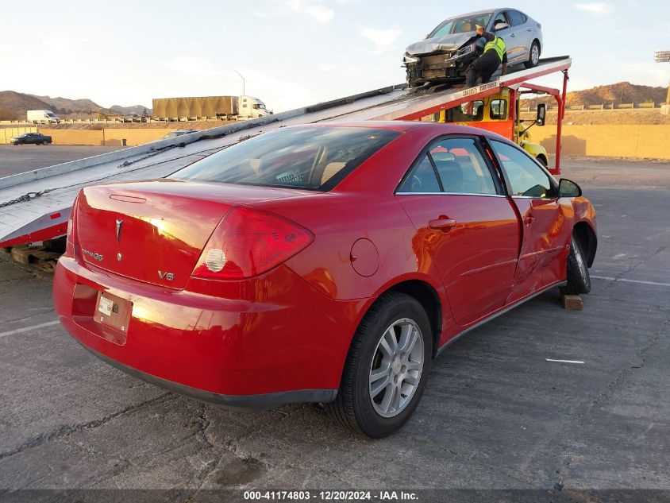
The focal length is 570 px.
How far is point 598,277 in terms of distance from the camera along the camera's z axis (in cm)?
625

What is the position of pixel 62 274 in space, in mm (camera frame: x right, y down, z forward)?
(-1439, 121, 2993)

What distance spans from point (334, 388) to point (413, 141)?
1499 millimetres

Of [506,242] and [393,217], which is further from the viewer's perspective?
[506,242]

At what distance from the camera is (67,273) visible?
2.94m

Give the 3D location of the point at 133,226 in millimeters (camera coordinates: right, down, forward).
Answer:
(-926, -113, 2611)

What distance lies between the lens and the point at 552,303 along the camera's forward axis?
5287mm

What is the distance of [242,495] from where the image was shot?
2373mm

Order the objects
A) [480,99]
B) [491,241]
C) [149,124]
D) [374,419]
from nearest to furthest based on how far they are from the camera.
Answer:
1. [374,419]
2. [491,241]
3. [480,99]
4. [149,124]

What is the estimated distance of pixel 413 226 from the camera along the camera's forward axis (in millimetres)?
2903

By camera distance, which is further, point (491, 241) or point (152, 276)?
point (491, 241)

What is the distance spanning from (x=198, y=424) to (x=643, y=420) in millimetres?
2376

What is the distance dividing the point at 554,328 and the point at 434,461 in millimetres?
2342

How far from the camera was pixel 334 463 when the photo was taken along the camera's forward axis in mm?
2615

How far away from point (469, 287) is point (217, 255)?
1.70 m

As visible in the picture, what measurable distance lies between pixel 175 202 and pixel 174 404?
4.19ft

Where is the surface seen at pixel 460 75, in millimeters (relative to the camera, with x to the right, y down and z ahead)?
(2593, -3632, 11697)

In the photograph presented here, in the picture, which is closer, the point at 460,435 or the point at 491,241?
the point at 460,435

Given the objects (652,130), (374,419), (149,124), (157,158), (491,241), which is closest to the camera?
(374,419)

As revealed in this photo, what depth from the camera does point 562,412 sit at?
3.15 meters

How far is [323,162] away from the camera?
3121 mm

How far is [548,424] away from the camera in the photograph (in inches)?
118

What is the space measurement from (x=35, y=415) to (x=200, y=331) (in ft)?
4.64
